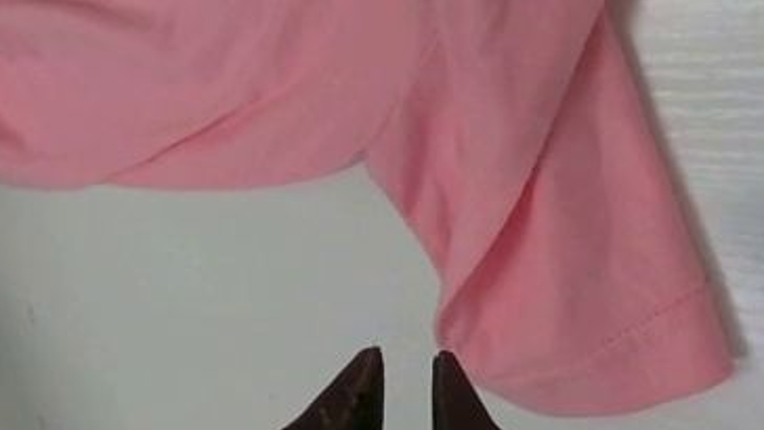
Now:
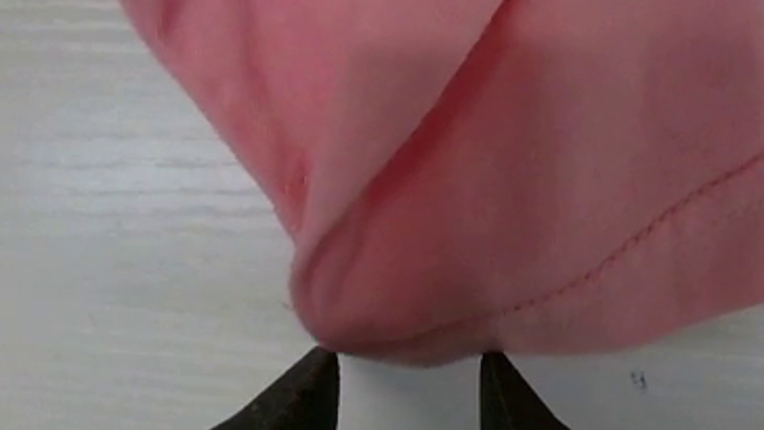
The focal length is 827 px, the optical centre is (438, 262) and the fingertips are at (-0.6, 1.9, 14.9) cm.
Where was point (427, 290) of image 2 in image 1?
[506, 356]
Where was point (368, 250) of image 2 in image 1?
[478, 330]
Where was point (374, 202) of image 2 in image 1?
[475, 302]
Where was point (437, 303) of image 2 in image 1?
[513, 365]
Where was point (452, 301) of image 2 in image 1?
[520, 364]
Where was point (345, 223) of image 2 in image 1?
[455, 311]
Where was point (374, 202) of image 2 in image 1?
[475, 302]
